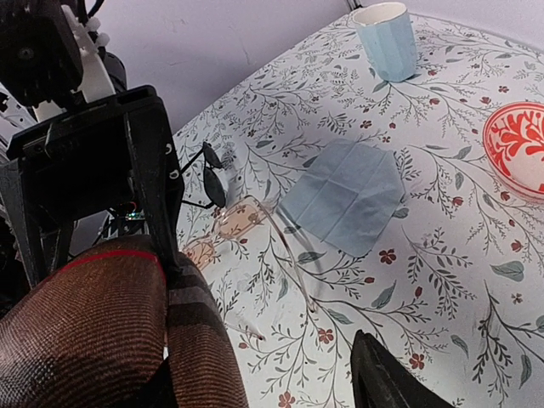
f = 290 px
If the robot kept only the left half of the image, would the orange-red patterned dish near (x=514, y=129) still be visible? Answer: No
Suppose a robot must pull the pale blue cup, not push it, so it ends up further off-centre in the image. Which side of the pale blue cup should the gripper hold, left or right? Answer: Right
